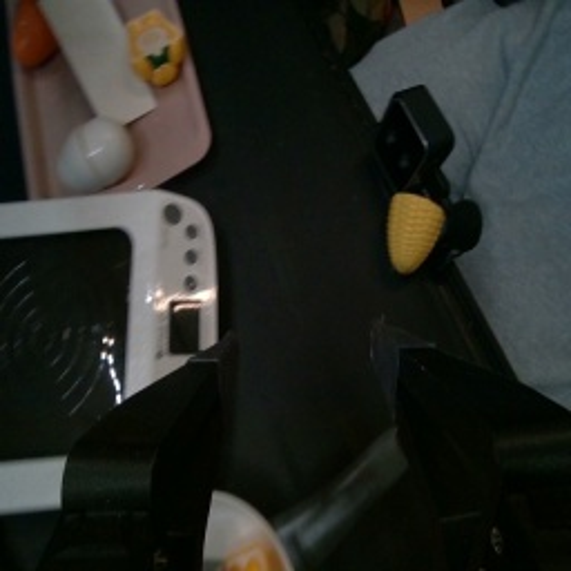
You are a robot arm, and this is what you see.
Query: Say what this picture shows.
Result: A gripper reaches over a dark surface with a toy-like white stove, a pink tray of play food, a yellow corn piece by a black fitting, and part of a white bowl, with blue fabric to the side.
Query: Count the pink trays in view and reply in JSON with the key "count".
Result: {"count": 1}
Query: How far is the corn at (418, 230) from where the picture was taken?
Result: 24.1 centimeters
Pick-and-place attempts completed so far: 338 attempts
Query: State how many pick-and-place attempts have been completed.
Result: 338 attempts have been completed.
Query: What's the difference between how far the pink plate at (157, 139) is and how far the surface at (161, 248) is from the camera?
Result: 5.6 centimeters
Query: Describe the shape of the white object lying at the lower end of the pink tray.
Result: It is rounded and egg-shaped.
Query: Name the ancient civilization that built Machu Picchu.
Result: Machu Picchu was built by the Inca civilization.
